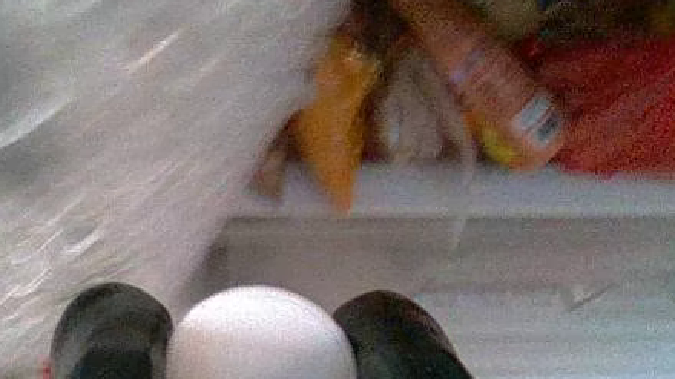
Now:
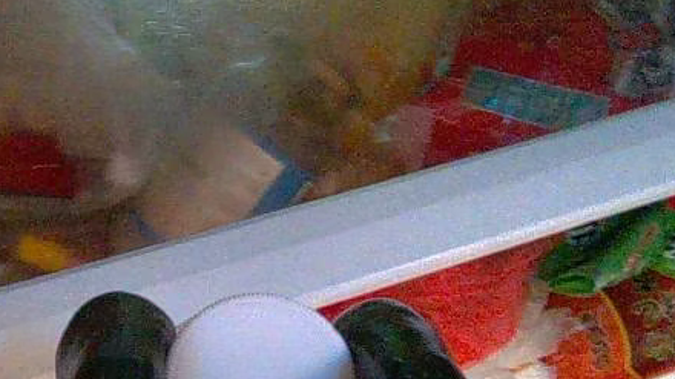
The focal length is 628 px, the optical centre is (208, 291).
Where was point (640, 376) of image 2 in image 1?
out of view
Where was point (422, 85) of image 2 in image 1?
out of view
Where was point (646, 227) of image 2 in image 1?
out of view
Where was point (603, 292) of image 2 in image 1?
out of view
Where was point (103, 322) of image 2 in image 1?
on the gripper
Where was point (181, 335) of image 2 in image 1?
moved
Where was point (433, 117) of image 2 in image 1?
out of view
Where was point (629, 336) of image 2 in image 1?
out of view
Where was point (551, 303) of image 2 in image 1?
out of view
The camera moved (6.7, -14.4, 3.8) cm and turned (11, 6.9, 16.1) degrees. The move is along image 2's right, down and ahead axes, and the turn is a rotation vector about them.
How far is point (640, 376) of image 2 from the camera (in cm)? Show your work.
Match in image 1: out of view, so can't triangulate
Depth by eye ~ 40.6 cm
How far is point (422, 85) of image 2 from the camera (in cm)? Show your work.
Match in image 1: out of view, so can't triangulate
Depth by eye ~ 34.7 cm
